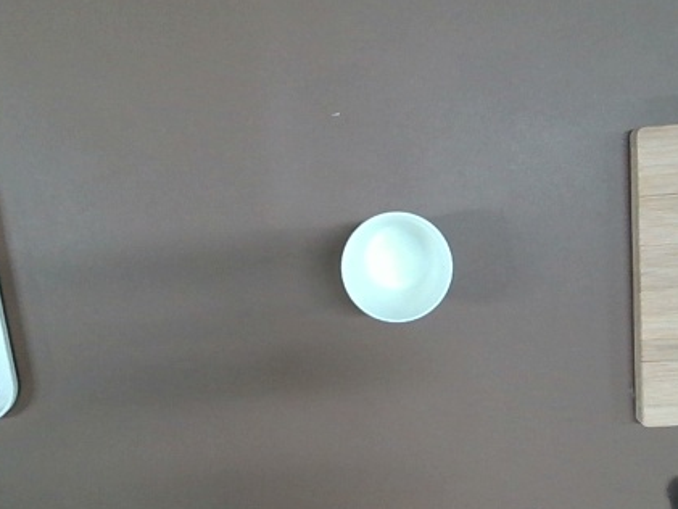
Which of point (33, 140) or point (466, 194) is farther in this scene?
point (33, 140)

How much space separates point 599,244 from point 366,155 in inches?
7.88

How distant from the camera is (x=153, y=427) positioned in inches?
21.27

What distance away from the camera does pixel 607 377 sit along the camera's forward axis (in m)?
0.497

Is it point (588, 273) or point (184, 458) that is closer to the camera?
point (588, 273)

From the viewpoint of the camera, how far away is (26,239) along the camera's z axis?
53.9 cm

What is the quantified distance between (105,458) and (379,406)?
247 mm

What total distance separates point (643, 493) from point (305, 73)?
44.6 centimetres

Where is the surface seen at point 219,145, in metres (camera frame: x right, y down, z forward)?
(-0.096, -0.087, 0.517)

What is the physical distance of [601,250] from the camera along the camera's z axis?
1.610 feet

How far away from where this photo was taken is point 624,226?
1.601ft

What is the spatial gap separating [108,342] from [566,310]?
0.385 metres

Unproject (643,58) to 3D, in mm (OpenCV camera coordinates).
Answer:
(234, -151, 477)

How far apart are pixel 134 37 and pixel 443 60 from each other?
0.247 meters

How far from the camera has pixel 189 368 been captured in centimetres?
53.3

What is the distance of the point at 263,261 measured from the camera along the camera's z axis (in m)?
0.520

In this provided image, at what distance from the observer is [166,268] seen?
20.82 inches

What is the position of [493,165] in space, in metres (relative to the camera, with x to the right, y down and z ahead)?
(0.123, -0.071, 0.495)

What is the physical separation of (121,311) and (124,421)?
0.318 ft

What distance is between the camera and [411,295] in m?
0.482
